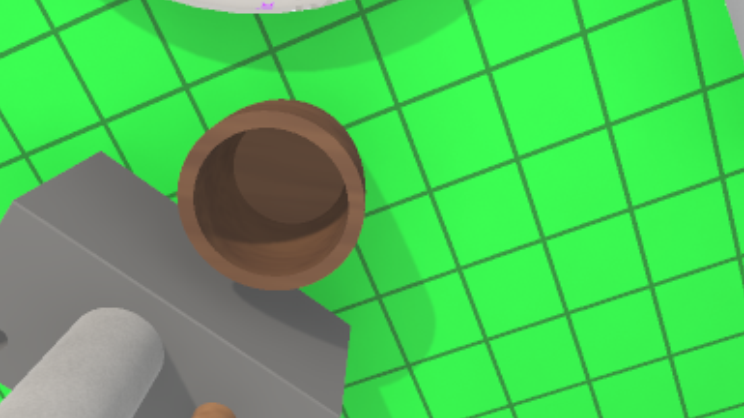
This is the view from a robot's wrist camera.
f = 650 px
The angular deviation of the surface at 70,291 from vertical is 90°.
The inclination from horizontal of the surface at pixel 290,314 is 90°.
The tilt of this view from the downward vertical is 18°.
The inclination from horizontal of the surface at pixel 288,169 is 0°.
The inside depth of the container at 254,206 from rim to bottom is 33 millimetres.
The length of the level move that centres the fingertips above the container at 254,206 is 23 millimetres.
